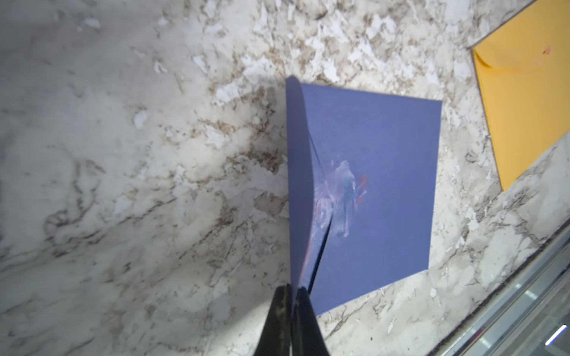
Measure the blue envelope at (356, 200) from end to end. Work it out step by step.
Physical size: about 11.3 cm
Edges: (350, 300), (364, 92)
Apparent size = sqrt((364 - 350)^2 + (300 - 92)^2) = 208 px
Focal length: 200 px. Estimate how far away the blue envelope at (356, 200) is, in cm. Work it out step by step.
Distance from the camera = focal length * physical size / apparent size = 200 * 11.3 / 208 = 10.9 cm
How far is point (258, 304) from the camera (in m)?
0.107
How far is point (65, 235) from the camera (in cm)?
7.8
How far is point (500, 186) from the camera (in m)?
0.161
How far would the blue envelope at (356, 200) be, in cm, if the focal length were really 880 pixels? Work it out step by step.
Distance from the camera = focal length * physical size / apparent size = 880 * 11.3 / 208 = 47.8 cm
